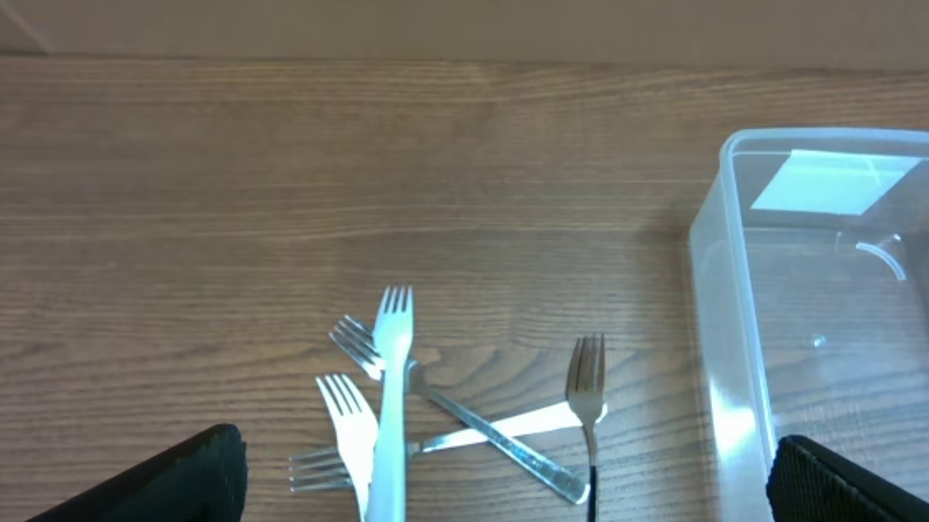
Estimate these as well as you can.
| the dark handle at (593, 502) camera distance | 322 mm |
| axial distance tip to the metal fork at (584, 386) | 209 mm |
| the metal fork at (584, 386) horizontal side vs hand | right |
| the dark handle at (593, 502) lateral side | right |
| the metal handle at (554, 476) lateral displacement | 27 mm to the right |
